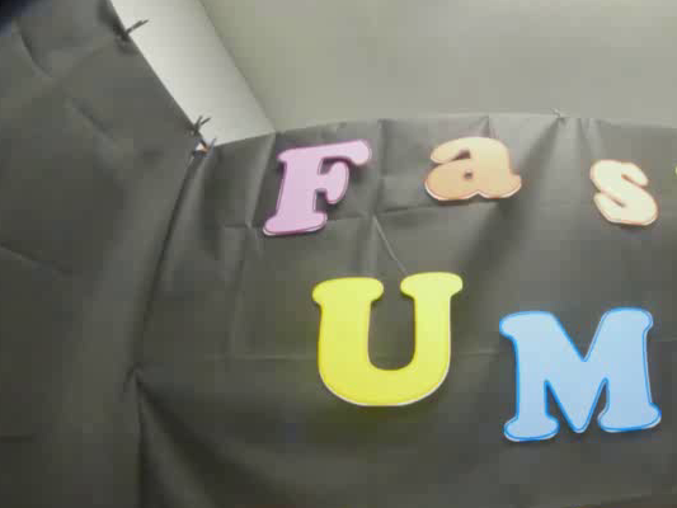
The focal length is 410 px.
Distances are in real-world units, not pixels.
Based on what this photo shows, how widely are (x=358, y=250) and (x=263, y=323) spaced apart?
34.2 cm

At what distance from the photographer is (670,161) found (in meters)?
0.986

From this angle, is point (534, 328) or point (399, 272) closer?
point (534, 328)

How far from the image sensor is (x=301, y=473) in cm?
83.4

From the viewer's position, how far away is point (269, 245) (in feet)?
4.076

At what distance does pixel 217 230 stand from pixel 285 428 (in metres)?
0.770

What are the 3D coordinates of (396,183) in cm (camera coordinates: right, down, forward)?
(17.0, -25.1, 124.4)

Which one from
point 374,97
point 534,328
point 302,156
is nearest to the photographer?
point 534,328

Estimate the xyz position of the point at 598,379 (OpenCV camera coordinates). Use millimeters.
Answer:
(568, 300, 718)

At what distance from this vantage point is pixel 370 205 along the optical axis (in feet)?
4.009

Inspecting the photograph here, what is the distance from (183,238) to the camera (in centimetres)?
131.4

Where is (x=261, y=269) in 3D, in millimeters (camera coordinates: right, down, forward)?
(-231, 45, 1198)

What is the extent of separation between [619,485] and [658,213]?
856 mm

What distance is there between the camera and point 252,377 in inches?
39.42

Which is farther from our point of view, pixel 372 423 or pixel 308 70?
pixel 308 70

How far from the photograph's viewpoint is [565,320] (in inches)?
32.47

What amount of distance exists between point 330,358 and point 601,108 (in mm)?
2302

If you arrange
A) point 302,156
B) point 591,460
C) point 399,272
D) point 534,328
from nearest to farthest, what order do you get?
point 591,460, point 534,328, point 399,272, point 302,156

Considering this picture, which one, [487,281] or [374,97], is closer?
[487,281]

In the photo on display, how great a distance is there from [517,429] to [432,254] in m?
0.548

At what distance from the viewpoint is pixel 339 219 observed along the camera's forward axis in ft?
4.012

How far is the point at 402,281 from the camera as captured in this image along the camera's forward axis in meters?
1.029

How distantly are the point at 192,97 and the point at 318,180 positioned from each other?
1357 mm
